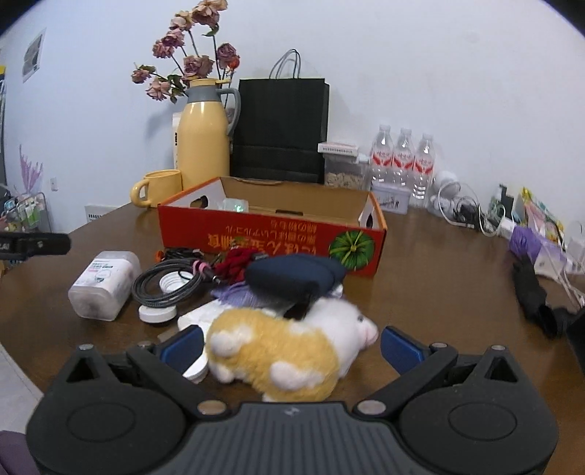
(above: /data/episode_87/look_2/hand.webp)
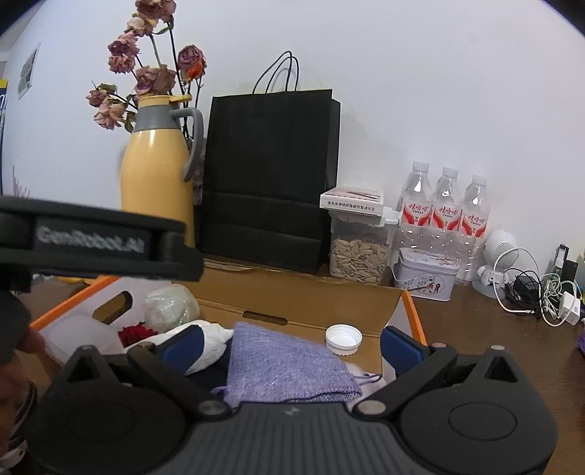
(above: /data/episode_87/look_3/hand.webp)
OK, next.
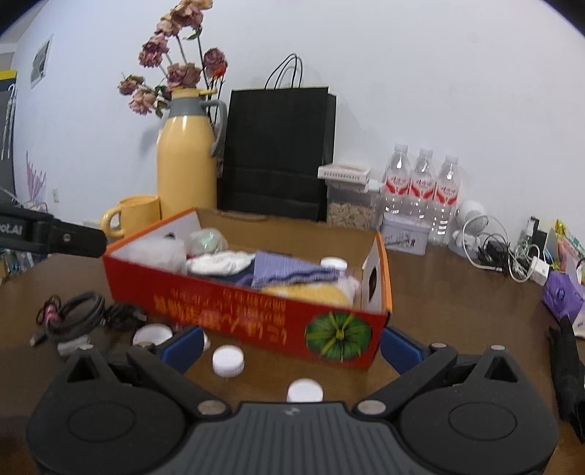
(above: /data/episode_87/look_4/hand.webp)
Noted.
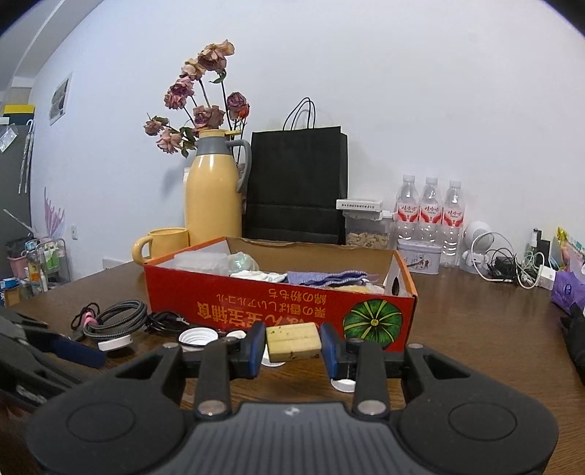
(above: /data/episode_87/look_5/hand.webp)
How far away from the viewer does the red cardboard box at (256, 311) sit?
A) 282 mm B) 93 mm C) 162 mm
A) 282 mm
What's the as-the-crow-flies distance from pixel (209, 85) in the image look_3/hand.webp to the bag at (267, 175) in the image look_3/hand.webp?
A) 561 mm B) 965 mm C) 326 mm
C) 326 mm
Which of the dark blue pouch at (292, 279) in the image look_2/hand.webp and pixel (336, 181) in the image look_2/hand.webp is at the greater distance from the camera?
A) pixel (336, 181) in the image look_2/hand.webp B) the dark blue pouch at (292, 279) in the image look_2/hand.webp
A) pixel (336, 181) in the image look_2/hand.webp
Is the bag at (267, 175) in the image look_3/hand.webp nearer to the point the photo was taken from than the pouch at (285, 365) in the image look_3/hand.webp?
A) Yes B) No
B) No
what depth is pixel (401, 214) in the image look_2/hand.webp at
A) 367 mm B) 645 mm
B) 645 mm
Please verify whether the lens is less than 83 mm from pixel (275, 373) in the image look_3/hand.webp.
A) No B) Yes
A) No
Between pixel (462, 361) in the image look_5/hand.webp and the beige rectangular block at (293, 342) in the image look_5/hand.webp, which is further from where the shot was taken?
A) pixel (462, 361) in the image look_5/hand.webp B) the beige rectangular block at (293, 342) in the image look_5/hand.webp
A) pixel (462, 361) in the image look_5/hand.webp
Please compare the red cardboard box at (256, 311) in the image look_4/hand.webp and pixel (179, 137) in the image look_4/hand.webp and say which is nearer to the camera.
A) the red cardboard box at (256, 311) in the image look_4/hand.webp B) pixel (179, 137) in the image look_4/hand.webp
A) the red cardboard box at (256, 311) in the image look_4/hand.webp
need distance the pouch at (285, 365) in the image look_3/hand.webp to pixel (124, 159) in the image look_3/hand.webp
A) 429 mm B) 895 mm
A) 429 mm
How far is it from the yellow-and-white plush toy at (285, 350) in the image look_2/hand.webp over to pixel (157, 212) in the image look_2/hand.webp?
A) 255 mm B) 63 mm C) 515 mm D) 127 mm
C) 515 mm
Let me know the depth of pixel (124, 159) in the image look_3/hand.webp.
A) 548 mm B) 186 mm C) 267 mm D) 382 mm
D) 382 mm
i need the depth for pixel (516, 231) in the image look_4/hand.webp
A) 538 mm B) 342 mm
A) 538 mm
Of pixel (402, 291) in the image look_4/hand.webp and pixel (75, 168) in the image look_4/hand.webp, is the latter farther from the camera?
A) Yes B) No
A) Yes
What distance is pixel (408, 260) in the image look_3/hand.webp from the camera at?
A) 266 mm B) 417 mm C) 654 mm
B) 417 mm
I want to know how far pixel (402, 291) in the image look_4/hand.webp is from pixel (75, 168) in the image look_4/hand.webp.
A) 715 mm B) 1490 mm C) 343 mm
B) 1490 mm
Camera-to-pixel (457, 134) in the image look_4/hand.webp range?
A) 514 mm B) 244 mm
A) 514 mm
